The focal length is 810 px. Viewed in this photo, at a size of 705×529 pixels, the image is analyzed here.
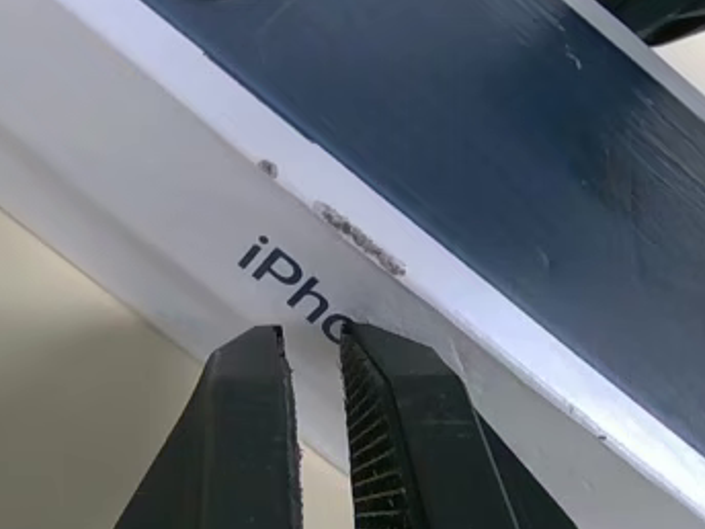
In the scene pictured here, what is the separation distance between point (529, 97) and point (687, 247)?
33 mm

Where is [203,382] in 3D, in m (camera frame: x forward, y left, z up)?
(0.081, 0.015, -0.012)

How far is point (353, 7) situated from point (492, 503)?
0.08 meters

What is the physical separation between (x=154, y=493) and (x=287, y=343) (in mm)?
45

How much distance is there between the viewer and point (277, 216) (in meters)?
0.10

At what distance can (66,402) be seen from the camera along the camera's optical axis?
0.11 metres

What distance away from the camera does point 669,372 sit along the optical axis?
0.361 ft

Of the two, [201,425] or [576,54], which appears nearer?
[201,425]

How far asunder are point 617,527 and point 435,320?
0.04 metres

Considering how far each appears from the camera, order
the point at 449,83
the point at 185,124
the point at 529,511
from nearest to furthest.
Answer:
the point at 529,511
the point at 185,124
the point at 449,83

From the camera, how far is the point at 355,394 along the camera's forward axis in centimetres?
9.1

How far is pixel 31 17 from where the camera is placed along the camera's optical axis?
0.300ft

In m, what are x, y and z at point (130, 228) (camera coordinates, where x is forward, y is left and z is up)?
(0.108, 0.030, 0.005)

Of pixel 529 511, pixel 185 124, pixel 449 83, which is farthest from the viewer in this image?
pixel 449 83

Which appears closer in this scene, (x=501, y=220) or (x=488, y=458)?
(x=488, y=458)

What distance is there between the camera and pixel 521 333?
0.10m

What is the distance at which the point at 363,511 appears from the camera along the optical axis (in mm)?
81

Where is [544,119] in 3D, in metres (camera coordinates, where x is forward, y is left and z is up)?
(0.130, -0.029, 0.022)

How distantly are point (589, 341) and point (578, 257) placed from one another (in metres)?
0.01

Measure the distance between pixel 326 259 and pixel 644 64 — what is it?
3.58 inches

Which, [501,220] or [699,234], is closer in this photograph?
[501,220]

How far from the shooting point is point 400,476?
6.8cm

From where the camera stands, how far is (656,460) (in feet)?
0.33
